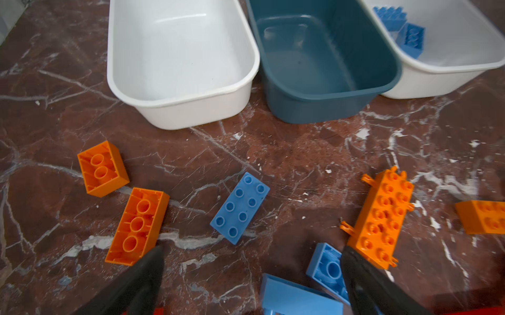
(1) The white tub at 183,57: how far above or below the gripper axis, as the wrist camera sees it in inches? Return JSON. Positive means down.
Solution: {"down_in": -3.7}
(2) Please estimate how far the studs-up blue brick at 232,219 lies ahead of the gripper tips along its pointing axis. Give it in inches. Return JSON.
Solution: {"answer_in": 2.8}
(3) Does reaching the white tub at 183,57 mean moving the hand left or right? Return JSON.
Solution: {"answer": "left"}
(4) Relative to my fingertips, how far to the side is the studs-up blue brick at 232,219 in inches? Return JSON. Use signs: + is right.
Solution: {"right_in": -0.7}
